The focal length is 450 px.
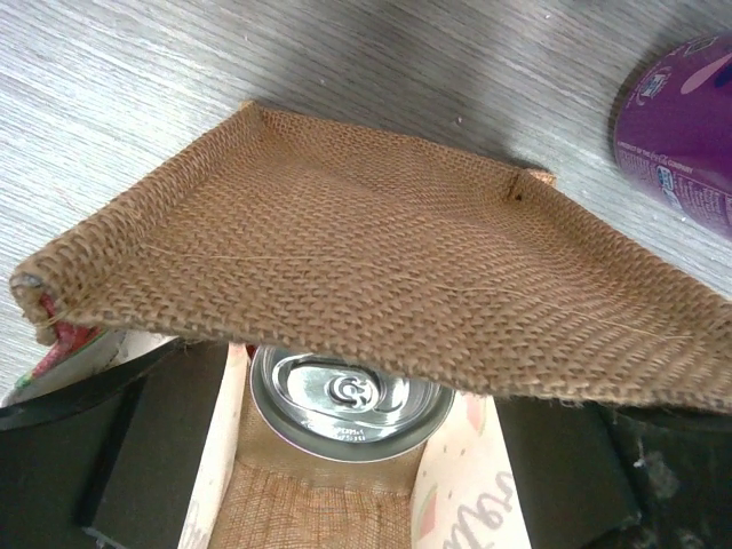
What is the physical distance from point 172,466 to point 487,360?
0.268 feet

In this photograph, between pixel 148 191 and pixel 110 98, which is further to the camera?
pixel 110 98

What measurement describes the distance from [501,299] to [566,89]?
0.14 meters

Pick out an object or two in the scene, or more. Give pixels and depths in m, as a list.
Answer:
- can [360, 458]: 0.128 m

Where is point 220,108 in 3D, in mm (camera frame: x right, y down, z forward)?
(-62, -76, 199)

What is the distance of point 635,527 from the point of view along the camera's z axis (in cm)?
6.9

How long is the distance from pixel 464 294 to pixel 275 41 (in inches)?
5.96

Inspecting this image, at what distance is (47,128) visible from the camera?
0.683 ft

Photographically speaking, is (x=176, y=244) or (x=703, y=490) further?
(x=176, y=244)

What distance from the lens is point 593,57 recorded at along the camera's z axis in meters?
0.18

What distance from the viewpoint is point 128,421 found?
3.47 inches

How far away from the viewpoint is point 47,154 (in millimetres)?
214

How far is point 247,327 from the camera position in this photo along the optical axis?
68 millimetres

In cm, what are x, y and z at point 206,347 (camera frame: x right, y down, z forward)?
(-4.5, 2.0, 13.1)

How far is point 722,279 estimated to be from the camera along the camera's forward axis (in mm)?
219

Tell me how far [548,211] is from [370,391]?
0.10 m

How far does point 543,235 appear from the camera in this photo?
0.484 feet

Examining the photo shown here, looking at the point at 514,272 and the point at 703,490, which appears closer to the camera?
the point at 703,490
